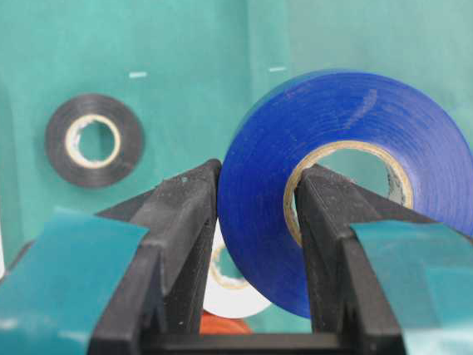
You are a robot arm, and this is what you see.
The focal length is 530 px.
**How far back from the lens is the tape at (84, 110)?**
384 millimeters.

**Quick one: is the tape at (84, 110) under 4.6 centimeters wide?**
No.

